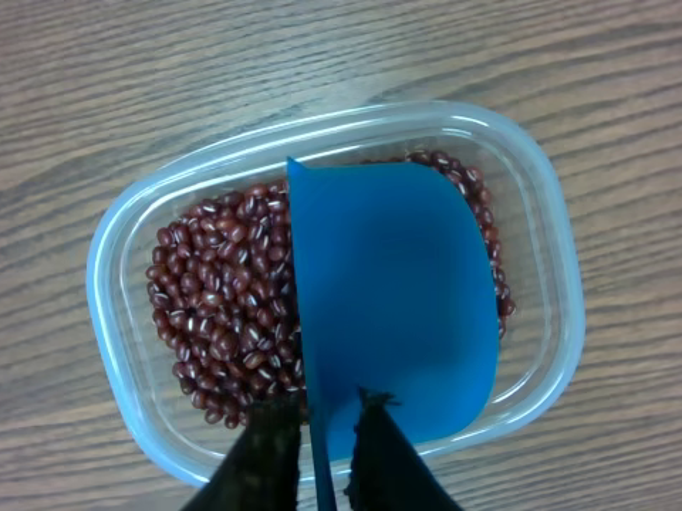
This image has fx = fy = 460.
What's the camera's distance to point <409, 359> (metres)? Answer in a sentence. The distance from the camera to point <409, 359> comes out to 0.115 m.
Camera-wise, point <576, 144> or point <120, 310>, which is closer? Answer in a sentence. Looking at point <576, 144> and point <120, 310>, what sits nearer the lens is point <120, 310>.
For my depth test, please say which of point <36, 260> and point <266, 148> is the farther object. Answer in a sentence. When point <36, 260> and point <266, 148> are compared by camera distance, the farther is point <36, 260>.
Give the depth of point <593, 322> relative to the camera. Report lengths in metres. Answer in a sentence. From the viewpoint of this photo, point <593, 322> is 0.229 m away.
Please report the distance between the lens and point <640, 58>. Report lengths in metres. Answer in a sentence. From where the picture was taken, point <640, 58> is about 0.217 m away.
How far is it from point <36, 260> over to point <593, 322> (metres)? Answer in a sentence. In the real scene, point <36, 260> and point <593, 322> are separated by 0.275 m, point to point.
